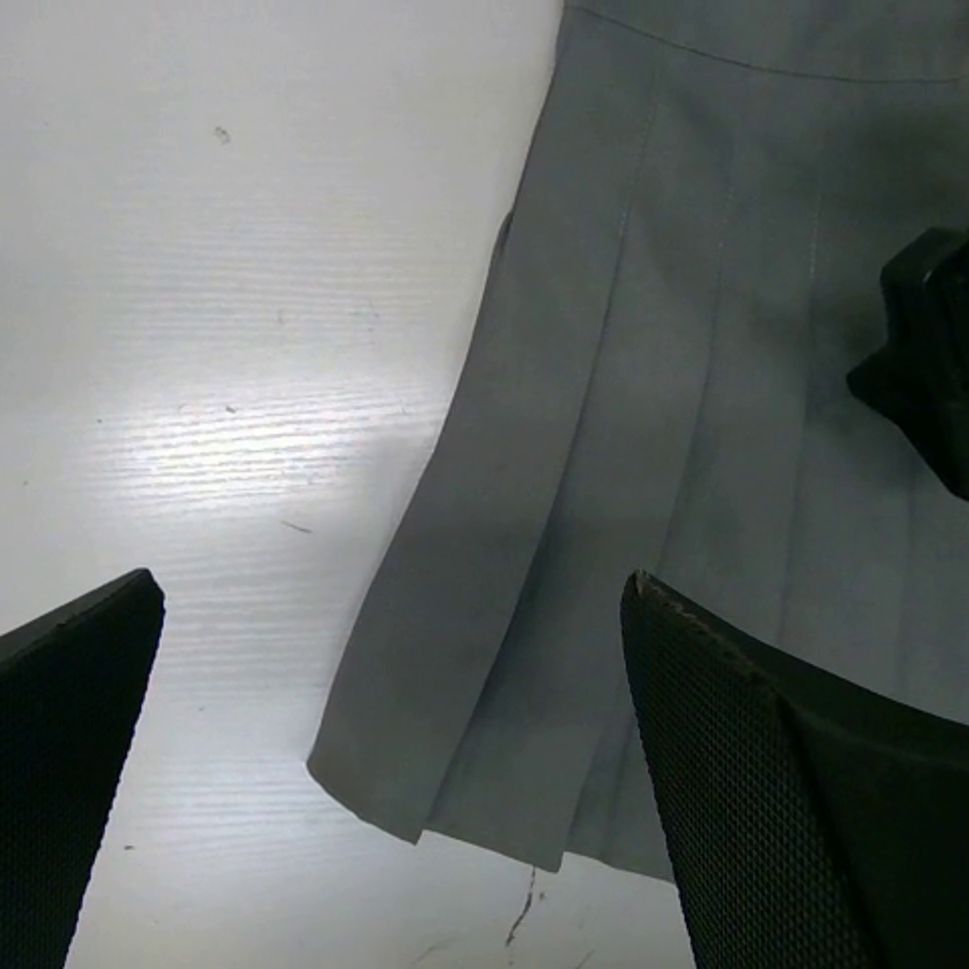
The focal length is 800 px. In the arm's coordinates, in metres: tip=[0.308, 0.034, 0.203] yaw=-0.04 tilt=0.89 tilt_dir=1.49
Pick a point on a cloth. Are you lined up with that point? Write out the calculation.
Cloth: pixel (737, 156)
Where the gripper would land if lowered vertically: (383, 534)
Offset right in the image ≈ 0.154 m
Offset up in the image ≈ 0.165 m
Image right, in the arm's axes = (cos(yaw), sin(yaw)) = (cos(-0.04), sin(-0.04)) = (0.999, -0.040)
Image up, in the arm's axes = (-sin(yaw), cos(yaw)) = (0.040, 0.999)
Move = offset right · image right + offset up · image up = 0.154 · (0.999, -0.040) + 0.165 · (0.040, 0.999) = (0.160, 0.159) m
Goal = tip + move = (0.308, 0.034) + (0.160, 0.159) = (0.468, 0.193) m
Distance to move = √(0.160² + 0.159²) = 0.226 m
Lined up (within 0.02 m)? 0.226 ≥ 0.02, so no
